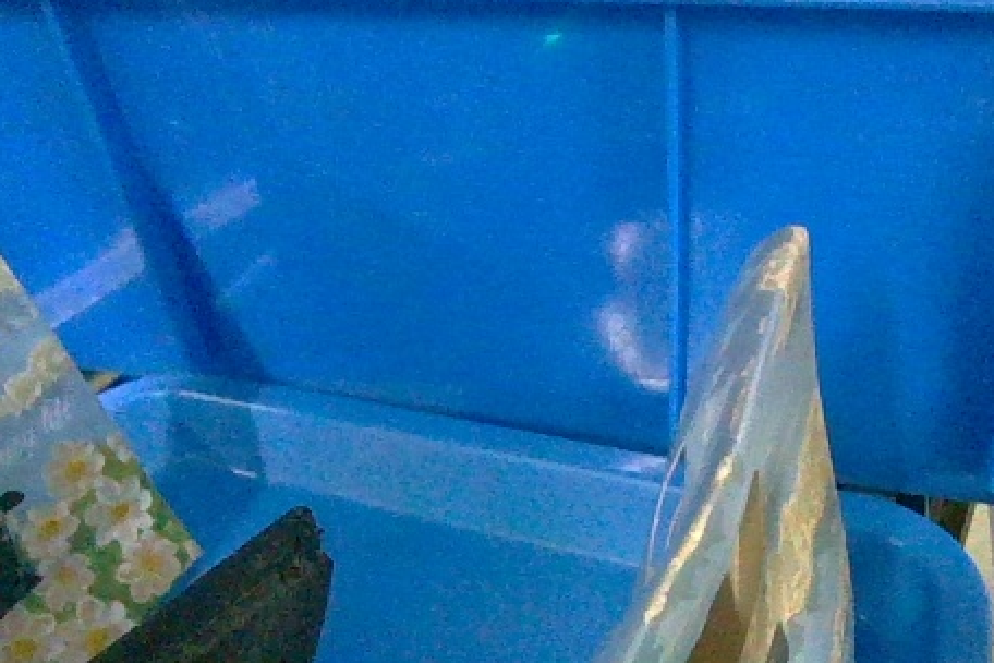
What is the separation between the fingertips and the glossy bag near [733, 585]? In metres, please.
Around 0.01 m
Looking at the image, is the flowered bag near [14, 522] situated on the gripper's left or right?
Left
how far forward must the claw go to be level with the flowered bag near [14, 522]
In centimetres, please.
Around 11 cm
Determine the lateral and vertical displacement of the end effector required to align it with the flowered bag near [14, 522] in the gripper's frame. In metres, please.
0.18 m left, 0.10 m down
